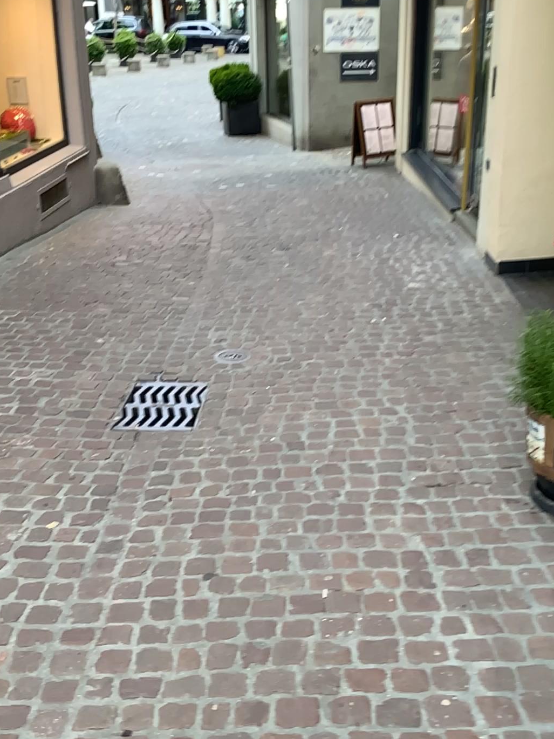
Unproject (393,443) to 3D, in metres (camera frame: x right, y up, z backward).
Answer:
(0.50, -0.31, -3.67)

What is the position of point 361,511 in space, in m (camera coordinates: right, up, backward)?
(0.30, -0.51, -3.12)

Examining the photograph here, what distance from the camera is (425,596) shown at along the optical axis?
260 centimetres

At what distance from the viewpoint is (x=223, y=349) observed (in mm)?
4863

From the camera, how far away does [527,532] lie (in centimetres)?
291

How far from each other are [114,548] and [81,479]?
56 cm

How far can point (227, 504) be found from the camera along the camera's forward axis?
3.23 meters

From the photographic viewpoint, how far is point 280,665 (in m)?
2.34

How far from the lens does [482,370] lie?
439cm

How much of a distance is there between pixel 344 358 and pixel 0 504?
2.09 metres

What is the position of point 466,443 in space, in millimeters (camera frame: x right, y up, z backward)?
(797, -310, -3621)

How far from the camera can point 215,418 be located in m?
4.01

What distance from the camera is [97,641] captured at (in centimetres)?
247

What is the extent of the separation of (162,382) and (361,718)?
2.54 m

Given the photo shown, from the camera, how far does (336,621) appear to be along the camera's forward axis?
8.25ft
